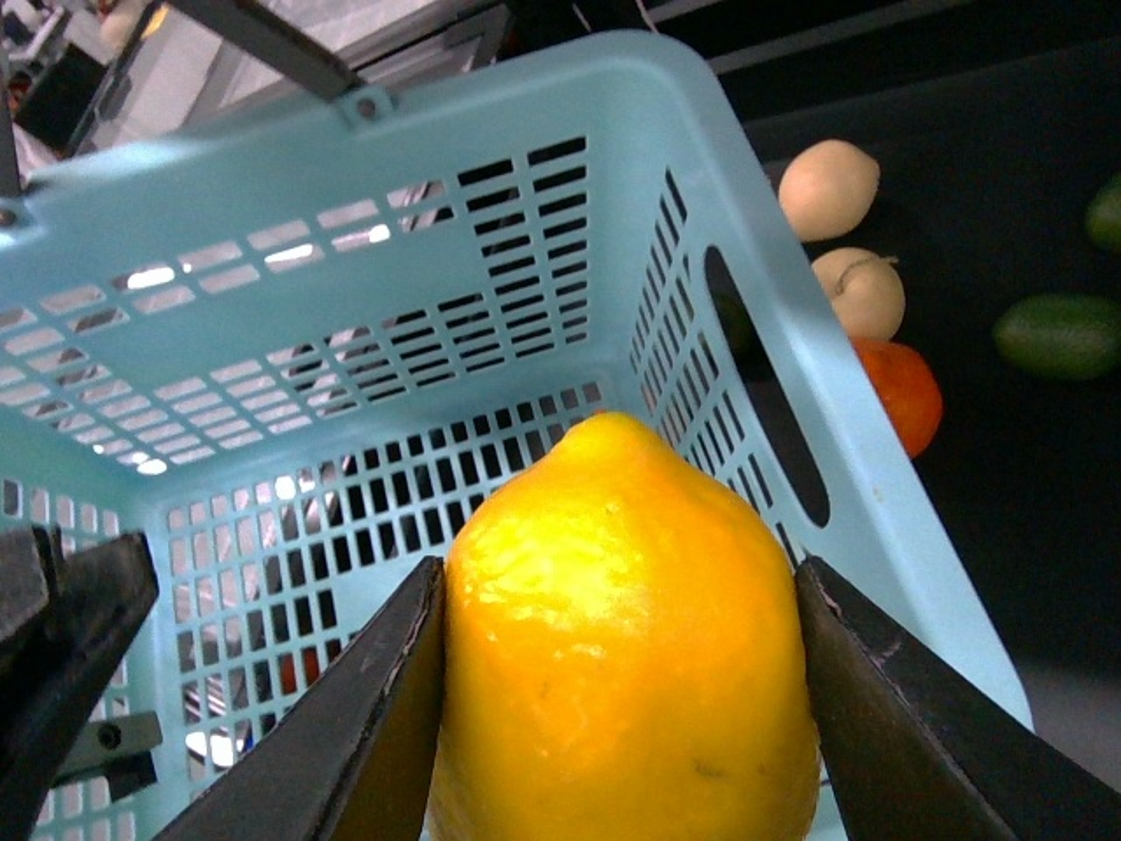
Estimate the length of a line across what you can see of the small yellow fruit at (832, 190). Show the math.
True size: about 7.9 cm
Edge pixels: (808, 147), (852, 227)
Apparent size = sqrt((852 - 808)^2 + (227 - 147)^2) = 91 px
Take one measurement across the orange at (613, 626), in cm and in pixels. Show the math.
True size: about 4.5 cm
Edge pixels: (447, 626), (799, 626)
Apparent size = 799 - 447 = 352 px
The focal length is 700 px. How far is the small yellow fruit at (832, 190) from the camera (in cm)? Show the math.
Distance from the camera = focal length * true size / apparent size = 700 * 7.9 / 91 = 60.8 cm
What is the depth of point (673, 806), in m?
0.078
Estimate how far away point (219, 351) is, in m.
0.339
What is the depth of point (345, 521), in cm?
41.8
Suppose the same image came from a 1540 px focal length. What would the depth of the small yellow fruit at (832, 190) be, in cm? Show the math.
Distance from the camera = focal length * true size / apparent size = 1540 * 7.9 / 91 = 133.7 cm
